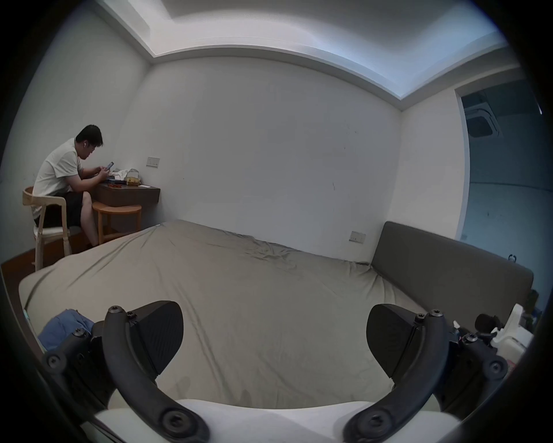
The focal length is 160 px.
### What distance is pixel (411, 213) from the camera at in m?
1.13 metres

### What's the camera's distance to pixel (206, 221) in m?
1.43 metres

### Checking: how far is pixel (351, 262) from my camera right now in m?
1.45 metres

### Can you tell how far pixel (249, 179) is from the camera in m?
1.38 metres

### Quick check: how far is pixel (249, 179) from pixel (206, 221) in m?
0.56 metres

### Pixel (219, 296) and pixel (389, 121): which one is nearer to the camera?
pixel (219, 296)

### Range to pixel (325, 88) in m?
1.24 metres

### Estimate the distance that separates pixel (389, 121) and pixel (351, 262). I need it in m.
1.60 metres

